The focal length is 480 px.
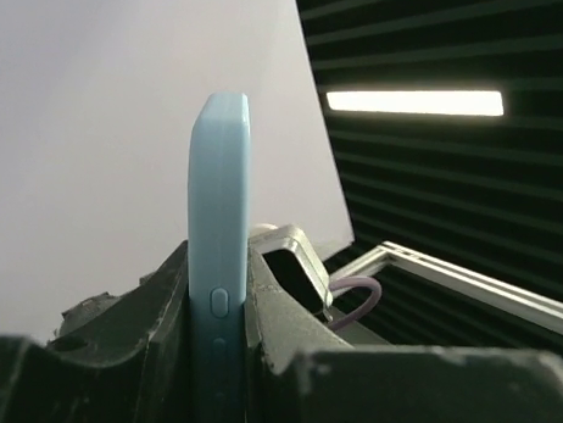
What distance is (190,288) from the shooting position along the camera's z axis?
3.86 inches

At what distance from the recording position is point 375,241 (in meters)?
3.438

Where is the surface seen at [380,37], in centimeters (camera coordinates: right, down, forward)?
(51.0, -90.4, 251.1)

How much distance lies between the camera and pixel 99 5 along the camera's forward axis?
27.84 inches

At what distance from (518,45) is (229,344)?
7.126 ft

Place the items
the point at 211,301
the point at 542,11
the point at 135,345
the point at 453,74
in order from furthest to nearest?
the point at 453,74
the point at 542,11
the point at 211,301
the point at 135,345

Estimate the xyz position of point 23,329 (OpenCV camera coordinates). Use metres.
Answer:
(-0.418, 0.192, 0.744)

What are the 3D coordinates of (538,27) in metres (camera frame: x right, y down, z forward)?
(0.971, -0.701, 1.883)

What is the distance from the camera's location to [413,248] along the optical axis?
124.44 inches

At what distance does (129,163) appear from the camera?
0.787 meters

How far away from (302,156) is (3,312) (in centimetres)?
61.4

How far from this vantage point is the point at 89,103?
0.729m

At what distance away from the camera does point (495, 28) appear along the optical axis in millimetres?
2012

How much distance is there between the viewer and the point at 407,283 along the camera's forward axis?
333.1 centimetres

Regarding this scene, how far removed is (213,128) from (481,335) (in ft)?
10.586

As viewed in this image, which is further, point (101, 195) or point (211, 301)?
point (101, 195)

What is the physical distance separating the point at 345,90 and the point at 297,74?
2.044m

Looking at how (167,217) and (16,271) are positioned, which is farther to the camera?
(167,217)

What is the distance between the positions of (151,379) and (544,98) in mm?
2267

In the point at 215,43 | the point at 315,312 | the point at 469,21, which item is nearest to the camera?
the point at 315,312

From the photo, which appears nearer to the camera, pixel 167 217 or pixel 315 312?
pixel 315 312

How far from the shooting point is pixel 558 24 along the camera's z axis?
1824 mm

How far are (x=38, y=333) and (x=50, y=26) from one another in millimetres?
488
